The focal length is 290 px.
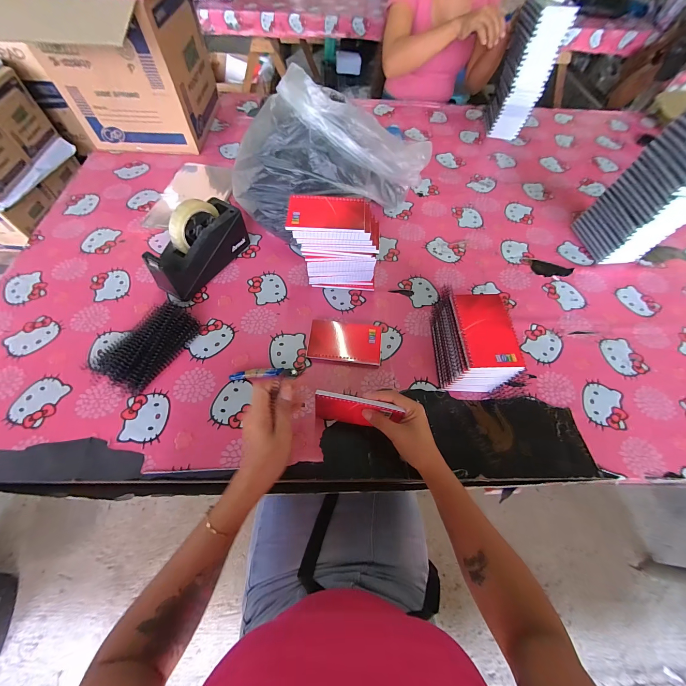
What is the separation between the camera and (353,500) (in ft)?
1.966

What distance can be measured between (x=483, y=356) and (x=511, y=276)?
13.37 inches

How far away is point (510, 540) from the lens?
1273mm

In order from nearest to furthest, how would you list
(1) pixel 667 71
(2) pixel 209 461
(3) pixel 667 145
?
(2) pixel 209 461
(3) pixel 667 145
(1) pixel 667 71

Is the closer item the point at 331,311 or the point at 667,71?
the point at 331,311

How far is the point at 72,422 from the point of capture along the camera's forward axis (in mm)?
471

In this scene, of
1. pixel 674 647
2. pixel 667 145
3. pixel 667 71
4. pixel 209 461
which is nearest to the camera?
pixel 209 461

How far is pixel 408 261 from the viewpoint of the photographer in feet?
2.194

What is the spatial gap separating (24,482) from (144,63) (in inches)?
35.14

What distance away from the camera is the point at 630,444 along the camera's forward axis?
1.613ft

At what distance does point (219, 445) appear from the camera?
1.502ft

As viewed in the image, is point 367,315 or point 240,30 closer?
point 367,315

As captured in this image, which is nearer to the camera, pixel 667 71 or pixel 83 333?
pixel 83 333

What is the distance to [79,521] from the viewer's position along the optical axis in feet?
3.899

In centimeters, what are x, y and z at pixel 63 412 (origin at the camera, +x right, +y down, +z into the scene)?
(-46.3, 11.5, 47.8)

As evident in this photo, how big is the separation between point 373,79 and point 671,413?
4.986 feet

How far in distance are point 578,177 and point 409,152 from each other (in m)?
0.627

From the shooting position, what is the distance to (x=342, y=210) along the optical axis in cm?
50.1

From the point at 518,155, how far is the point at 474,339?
0.848 meters

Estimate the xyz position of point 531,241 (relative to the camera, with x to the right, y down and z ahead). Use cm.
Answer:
(47.4, -25.6, 72.9)

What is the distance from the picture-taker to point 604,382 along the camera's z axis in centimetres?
54.8

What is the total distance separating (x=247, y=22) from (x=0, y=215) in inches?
66.01

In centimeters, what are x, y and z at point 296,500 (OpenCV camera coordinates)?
(-10.0, 33.6, 61.9)
